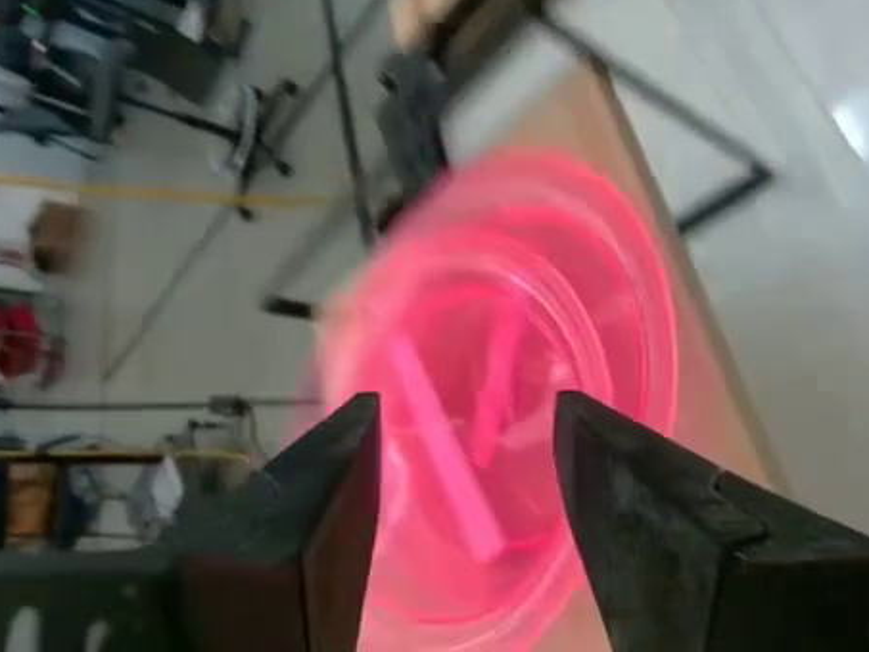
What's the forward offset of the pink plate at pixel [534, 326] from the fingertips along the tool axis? 96 mm
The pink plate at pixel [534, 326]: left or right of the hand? right
